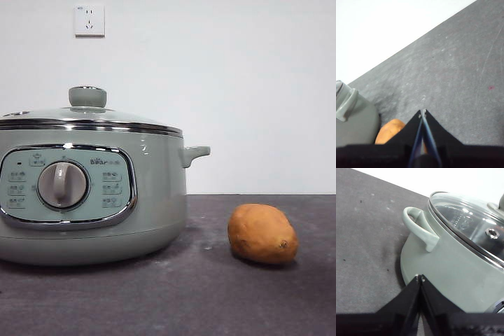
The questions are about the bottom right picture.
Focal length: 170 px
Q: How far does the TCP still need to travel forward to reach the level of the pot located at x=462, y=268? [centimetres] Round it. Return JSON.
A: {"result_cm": 5}
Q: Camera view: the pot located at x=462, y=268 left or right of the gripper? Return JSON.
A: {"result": "right"}
